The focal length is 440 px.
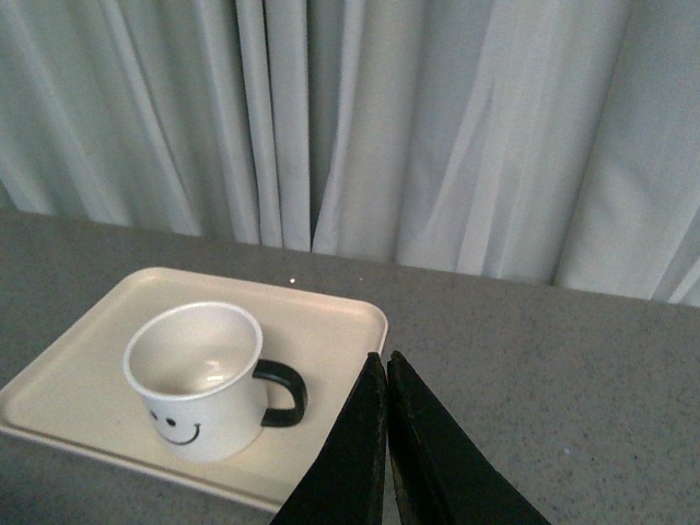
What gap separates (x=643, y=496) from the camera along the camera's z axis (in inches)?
11.98

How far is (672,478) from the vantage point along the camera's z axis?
0.31m

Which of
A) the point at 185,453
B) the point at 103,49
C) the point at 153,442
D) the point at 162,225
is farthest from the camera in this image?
the point at 162,225

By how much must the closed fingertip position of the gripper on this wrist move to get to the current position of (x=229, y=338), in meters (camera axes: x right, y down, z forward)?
(-0.106, 0.035, 0.253)

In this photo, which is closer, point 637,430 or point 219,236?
point 637,430

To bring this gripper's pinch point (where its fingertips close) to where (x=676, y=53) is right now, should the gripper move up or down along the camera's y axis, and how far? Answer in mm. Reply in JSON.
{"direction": "up", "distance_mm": 189}

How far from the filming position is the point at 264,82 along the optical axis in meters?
0.45

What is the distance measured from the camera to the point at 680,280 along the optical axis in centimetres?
45.0

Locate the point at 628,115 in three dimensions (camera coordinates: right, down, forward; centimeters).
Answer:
(24.2, -13.3, 37.5)

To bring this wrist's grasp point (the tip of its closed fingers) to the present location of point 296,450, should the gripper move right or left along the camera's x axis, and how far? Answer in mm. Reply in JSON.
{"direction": "left", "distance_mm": 49}

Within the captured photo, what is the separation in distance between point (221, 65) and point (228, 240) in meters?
0.23

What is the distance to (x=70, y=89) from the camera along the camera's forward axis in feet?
1.70

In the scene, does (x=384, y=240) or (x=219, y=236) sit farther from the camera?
(x=219, y=236)

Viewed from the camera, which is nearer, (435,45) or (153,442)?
(153,442)

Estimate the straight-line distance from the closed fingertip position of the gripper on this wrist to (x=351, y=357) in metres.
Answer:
0.32

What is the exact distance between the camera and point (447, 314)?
0.47 meters

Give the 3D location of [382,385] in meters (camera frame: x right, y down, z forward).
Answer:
(0.006, 0.023, 0.085)

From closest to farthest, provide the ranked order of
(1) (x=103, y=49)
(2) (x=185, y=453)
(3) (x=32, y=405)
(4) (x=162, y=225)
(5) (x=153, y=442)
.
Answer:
(2) (x=185, y=453) < (5) (x=153, y=442) < (3) (x=32, y=405) < (1) (x=103, y=49) < (4) (x=162, y=225)

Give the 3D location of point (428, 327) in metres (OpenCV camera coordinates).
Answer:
(0.081, 0.062, 0.452)

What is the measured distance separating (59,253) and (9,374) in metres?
0.23

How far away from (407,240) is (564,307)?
19.0cm

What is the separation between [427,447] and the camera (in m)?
0.07

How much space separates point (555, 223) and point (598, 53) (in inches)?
6.94

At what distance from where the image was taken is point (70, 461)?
1.075 ft

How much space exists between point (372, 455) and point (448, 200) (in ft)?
1.39

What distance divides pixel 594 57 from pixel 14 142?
728 mm

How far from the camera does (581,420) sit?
1.169 feet
